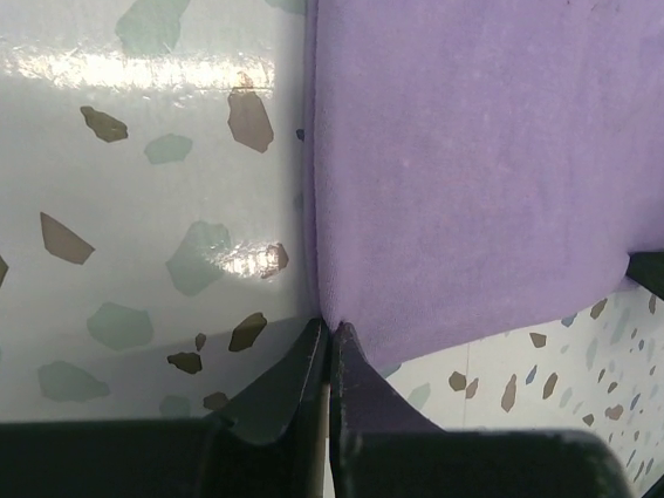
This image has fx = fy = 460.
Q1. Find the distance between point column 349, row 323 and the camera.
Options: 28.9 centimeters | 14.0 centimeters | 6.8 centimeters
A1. 14.0 centimeters

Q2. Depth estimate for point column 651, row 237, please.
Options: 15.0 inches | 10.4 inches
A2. 10.4 inches

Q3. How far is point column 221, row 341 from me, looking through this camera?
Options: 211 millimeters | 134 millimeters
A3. 134 millimeters

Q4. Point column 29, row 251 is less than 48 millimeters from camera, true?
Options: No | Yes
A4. No

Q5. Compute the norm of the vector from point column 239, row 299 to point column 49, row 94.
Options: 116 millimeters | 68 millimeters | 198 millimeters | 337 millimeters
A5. 68 millimeters

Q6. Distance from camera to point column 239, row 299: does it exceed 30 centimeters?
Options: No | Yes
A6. No

